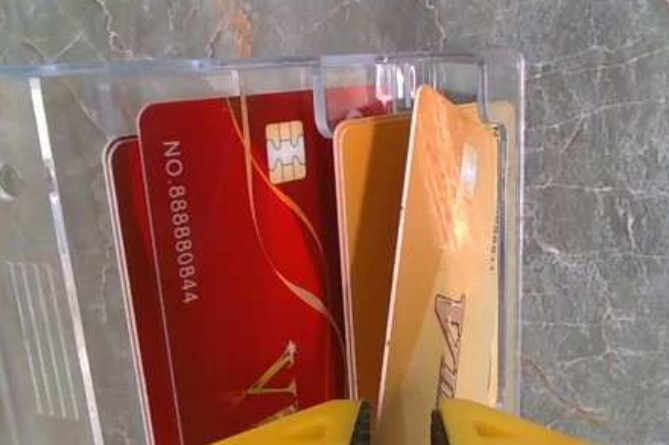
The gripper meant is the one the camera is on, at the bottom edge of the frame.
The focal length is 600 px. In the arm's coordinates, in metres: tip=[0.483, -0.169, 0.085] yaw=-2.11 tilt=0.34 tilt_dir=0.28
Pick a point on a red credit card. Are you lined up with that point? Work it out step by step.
Red credit card: at (237, 166)
Spot straight below the gripper: (398, 426)
Gap right in the picture: about -0.030 m
Gap up in the picture: about 0.039 m
Picture right, in the arm's axes = (cos(yaw), sin(yaw)) = (cos(-2.11), sin(-2.11)) = (-0.513, -0.858)
Picture up, in the arm's axes = (-sin(yaw), cos(yaw)) = (0.858, -0.513)
Move = gap right * picture right + gap up * picture up = -0.030 * (-0.513, -0.858) + 0.039 * (0.858, -0.513) = (0.049, 0.006) m
Goal = tip + move = (0.483, -0.169) + (0.049, 0.006) = (0.532, -0.163) m
Length of the move = sqrt(0.049^2 + 0.006^2) = 0.049 m
Lined up (within 0.02 m)? 0.049 >= 0.02, so no
